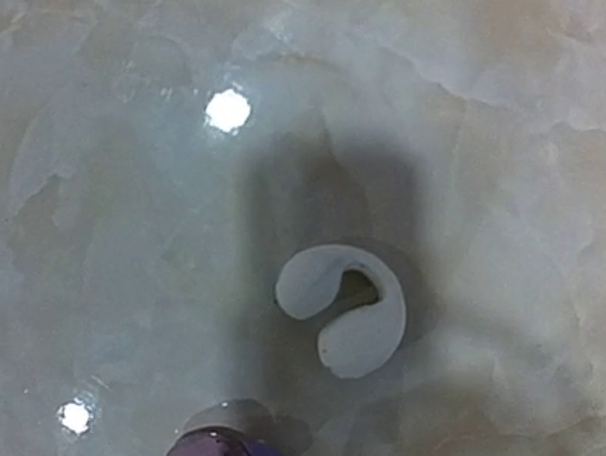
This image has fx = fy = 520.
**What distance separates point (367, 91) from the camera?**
0.107 m

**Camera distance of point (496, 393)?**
0.115 m

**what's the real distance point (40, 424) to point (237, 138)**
0.083 m

